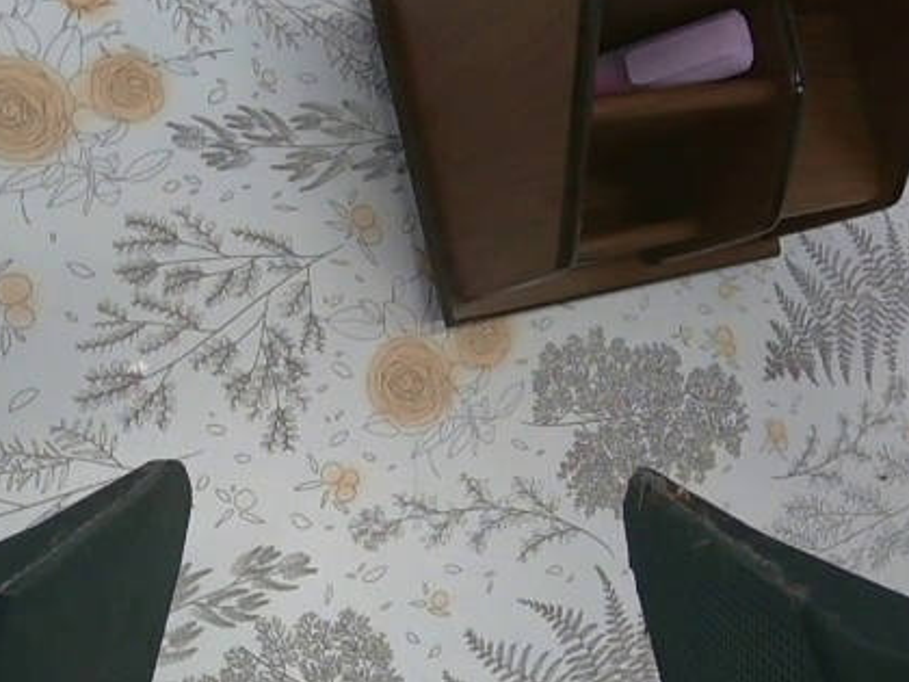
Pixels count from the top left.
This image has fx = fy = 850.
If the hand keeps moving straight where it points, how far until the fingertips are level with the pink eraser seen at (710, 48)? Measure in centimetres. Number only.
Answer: 21.0
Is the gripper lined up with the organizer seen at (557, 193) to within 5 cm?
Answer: no
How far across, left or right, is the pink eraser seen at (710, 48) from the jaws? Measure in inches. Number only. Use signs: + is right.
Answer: 4.4
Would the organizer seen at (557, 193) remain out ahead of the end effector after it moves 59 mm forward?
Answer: yes
